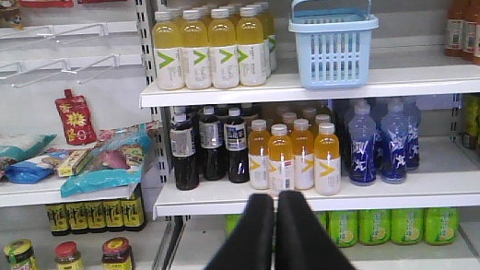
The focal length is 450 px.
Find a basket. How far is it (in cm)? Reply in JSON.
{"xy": [333, 36], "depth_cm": 99.2}
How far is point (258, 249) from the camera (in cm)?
8.7
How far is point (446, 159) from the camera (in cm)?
134.0
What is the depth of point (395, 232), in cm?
137.6
